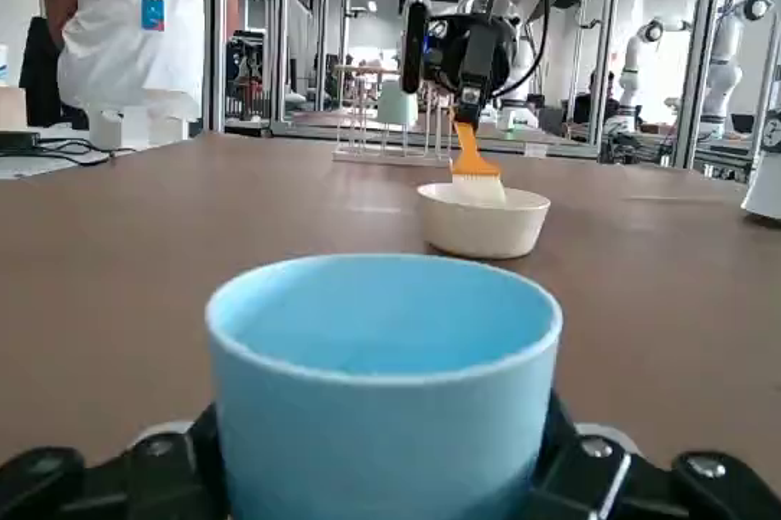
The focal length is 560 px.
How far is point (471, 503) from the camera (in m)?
0.094
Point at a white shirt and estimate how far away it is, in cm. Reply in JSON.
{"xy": [117, 65], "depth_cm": 151.5}
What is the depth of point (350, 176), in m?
0.861
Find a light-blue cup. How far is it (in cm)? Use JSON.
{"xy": [384, 382], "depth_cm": 8.4}
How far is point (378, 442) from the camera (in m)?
0.086
